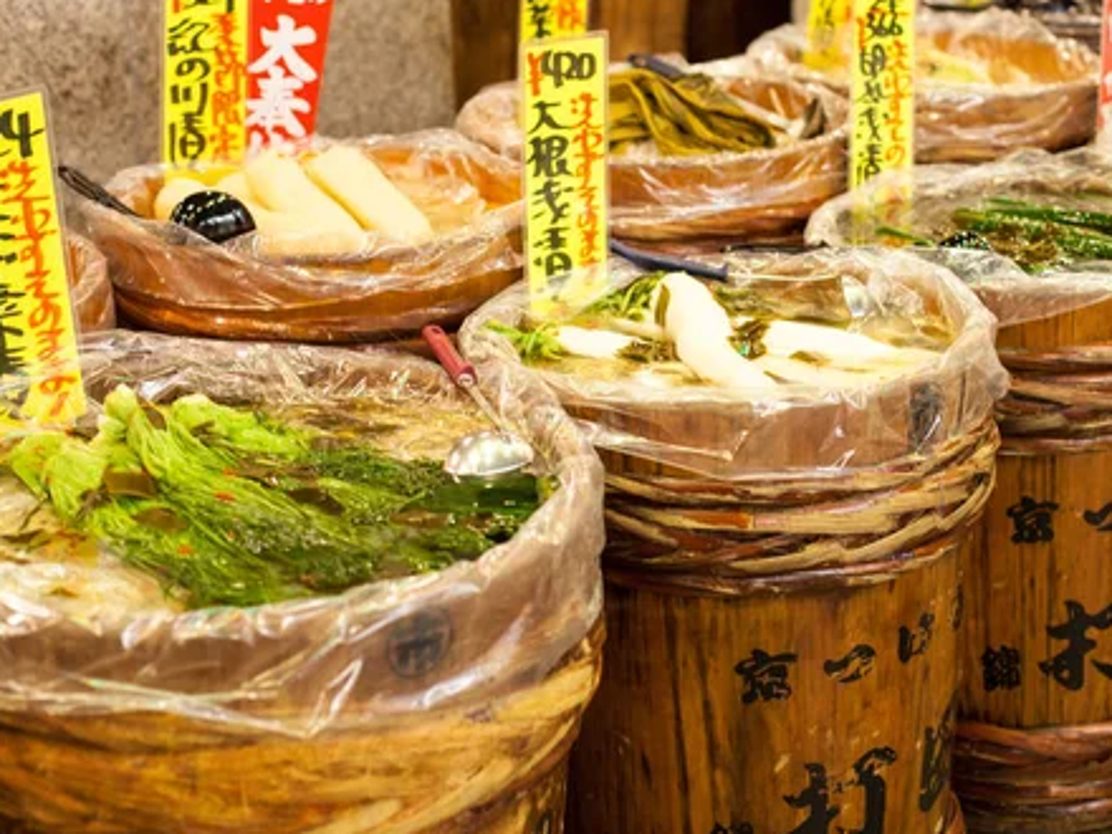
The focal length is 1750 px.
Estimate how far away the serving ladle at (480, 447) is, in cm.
204.3
